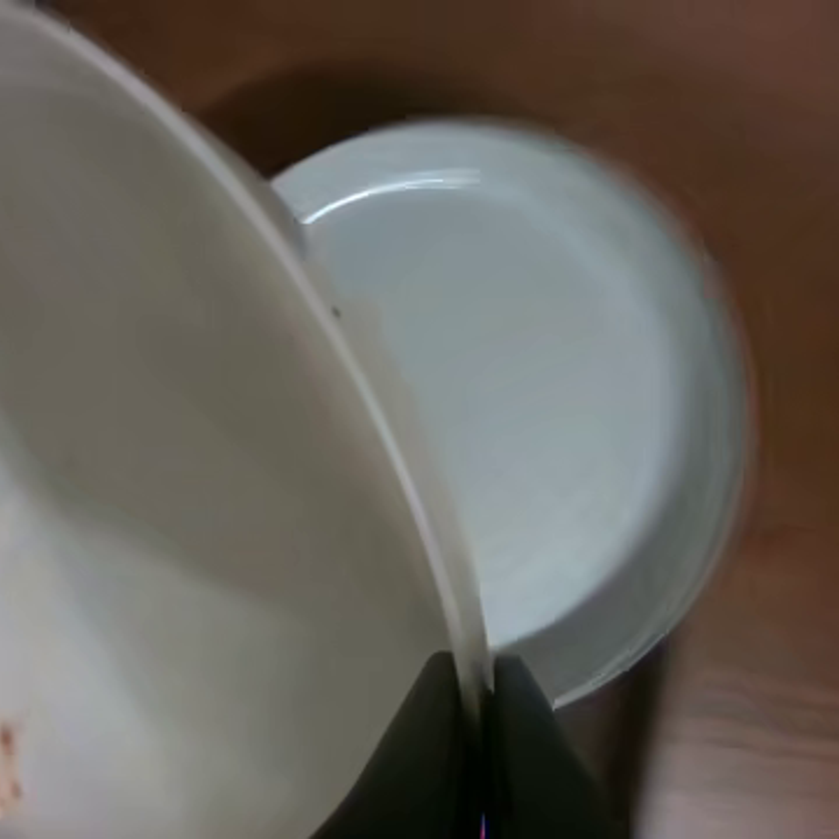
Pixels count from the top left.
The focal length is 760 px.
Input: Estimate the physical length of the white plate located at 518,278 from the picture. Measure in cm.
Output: 17.7
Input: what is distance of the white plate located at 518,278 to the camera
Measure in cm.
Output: 26.1
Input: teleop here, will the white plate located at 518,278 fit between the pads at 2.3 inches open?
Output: no
